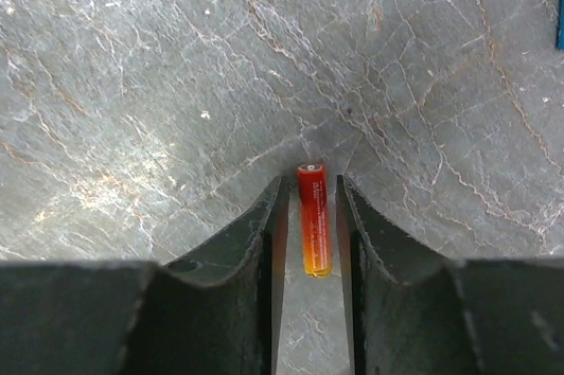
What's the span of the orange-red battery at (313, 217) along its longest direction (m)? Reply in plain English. The real-world length of the orange-red battery at (313, 217) comes to approximately 0.043 m.
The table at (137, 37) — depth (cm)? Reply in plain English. The range from the camera to the table at (137, 37) is 13.0 cm.
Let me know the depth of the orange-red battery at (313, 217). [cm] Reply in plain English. From the lens, the orange-red battery at (313, 217) is about 14.9 cm away.
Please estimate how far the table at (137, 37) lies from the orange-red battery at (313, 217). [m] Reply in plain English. Taking depth into account, the table at (137, 37) and the orange-red battery at (313, 217) are 0.084 m apart.
